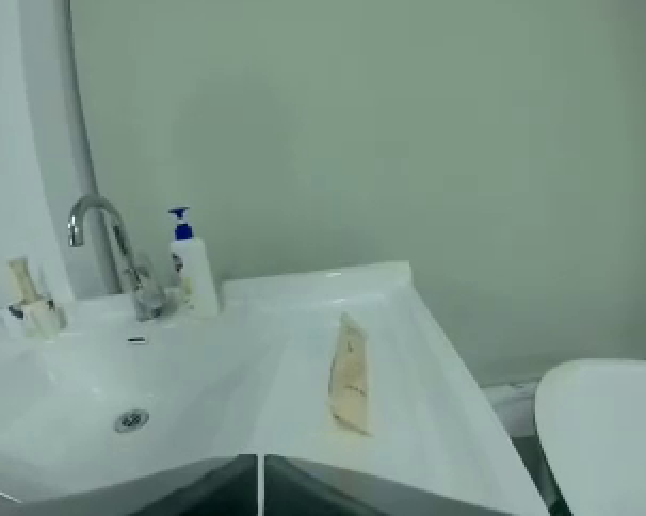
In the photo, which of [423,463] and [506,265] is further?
[506,265]

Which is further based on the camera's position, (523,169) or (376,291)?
(523,169)

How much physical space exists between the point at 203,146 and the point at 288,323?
0.452 metres

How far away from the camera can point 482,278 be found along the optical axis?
705mm

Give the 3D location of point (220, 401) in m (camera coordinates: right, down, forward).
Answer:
(-0.168, 0.241, 0.486)

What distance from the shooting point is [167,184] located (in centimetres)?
70.7

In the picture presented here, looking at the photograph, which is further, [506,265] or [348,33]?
[506,265]

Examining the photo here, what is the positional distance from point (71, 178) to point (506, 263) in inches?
41.52

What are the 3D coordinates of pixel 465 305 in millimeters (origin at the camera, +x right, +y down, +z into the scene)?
(331, 105, 722)

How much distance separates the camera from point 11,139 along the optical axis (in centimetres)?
54.6

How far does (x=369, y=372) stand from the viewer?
1.149 feet

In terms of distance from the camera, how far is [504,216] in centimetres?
67.3

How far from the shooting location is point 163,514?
0.193 feet

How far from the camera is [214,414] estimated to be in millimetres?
462

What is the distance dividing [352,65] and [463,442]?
674mm

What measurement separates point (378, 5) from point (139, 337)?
81.7 cm

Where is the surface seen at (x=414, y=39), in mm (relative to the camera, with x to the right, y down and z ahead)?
(197, -448, 607)

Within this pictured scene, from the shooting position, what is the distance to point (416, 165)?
2.183 feet

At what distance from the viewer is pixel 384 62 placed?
2.042 ft

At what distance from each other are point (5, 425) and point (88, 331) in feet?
0.846

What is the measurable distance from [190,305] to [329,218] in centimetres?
34.5

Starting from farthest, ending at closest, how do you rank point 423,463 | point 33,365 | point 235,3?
point 235,3 → point 33,365 → point 423,463

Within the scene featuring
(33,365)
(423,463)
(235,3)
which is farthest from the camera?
(235,3)
